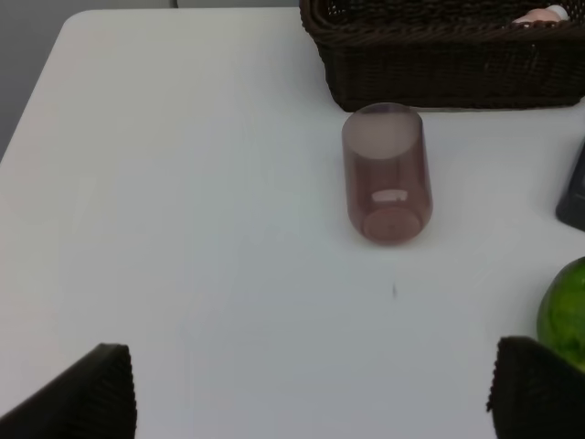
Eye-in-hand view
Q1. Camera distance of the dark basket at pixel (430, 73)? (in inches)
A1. Close to 18.2 inches.

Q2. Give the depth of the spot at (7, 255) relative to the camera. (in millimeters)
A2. Depth: 426 millimeters.

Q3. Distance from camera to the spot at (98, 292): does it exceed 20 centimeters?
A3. Yes.

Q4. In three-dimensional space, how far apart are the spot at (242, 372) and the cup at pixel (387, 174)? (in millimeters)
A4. approx 169 millimeters

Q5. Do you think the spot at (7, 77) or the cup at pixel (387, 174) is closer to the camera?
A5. Going with the cup at pixel (387, 174).

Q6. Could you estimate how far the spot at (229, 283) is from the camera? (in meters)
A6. It's roughly 0.406 meters from the lens.

